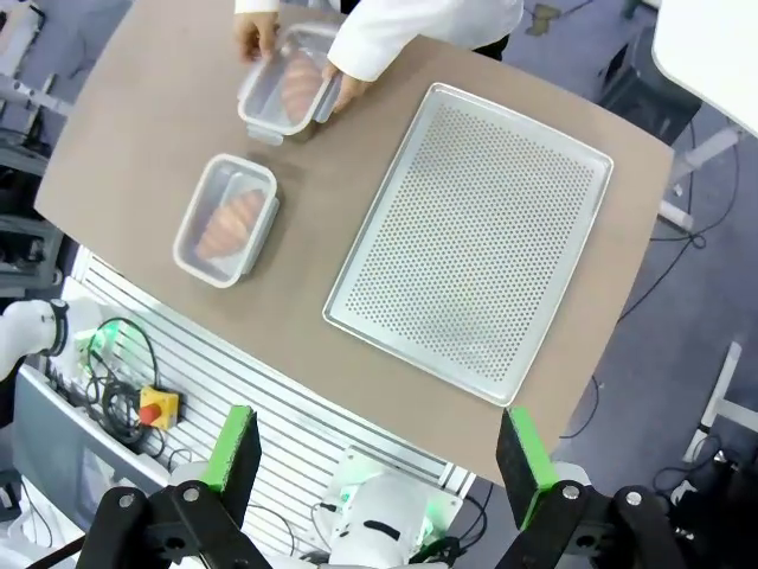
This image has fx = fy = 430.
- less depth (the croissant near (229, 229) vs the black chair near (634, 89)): the croissant
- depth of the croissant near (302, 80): 65.6 cm
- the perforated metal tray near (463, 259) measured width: 30.6 cm
